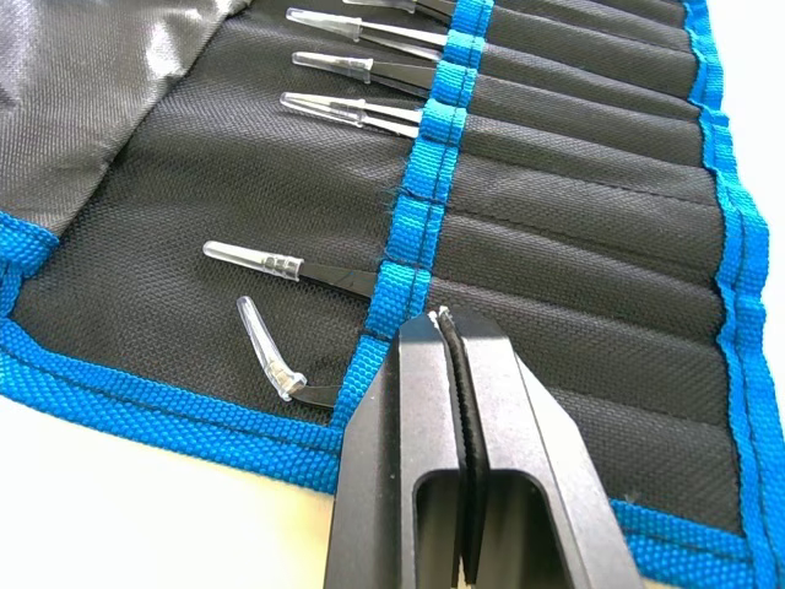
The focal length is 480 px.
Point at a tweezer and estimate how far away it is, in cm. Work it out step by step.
Location: (396, 37)
Endpoints: (287, 17), (442, 48)
Span in pixels = √((442 − 287)² + (48 − 17)²) = 158 px
Real span ≈ 5.4 cm
Depth = focal length × real span ÷ span in pixels = 480 × 5.4 ÷ 158 = 16.4 cm
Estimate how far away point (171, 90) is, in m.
0.142
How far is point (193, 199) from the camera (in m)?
0.122
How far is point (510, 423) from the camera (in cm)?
6.2
